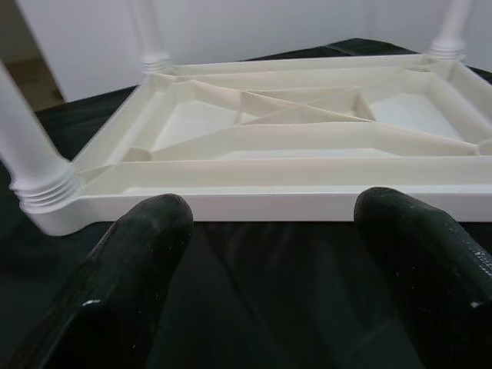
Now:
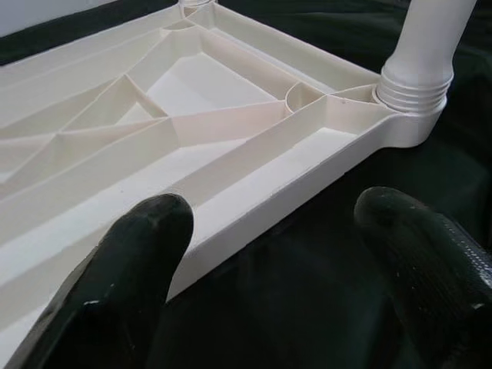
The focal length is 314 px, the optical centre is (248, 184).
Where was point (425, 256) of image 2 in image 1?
on the gripper
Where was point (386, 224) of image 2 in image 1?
on the gripper
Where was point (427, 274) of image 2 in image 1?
on the gripper
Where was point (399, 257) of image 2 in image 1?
on the gripper
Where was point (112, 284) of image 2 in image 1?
on the gripper
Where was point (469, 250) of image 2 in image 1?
on the gripper
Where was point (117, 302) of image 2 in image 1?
on the gripper
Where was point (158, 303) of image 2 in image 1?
on the gripper
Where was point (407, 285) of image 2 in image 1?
on the gripper
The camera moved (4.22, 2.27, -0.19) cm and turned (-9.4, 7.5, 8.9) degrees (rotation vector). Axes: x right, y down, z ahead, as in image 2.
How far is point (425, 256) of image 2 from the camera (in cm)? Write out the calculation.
Same point in image 1: it moves with the camera, so can't triangulate
Depth ≈ 6.8 cm
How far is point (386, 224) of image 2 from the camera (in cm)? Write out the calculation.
Same point in image 1: it moves with the camera, so can't triangulate
Depth ≈ 8.2 cm
